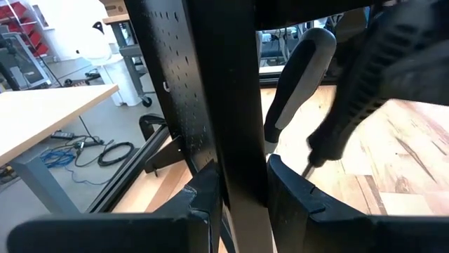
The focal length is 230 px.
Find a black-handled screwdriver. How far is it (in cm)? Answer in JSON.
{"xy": [400, 34], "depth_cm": 9.3}
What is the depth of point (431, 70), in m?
0.094
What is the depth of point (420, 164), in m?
0.302
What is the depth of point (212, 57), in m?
0.067
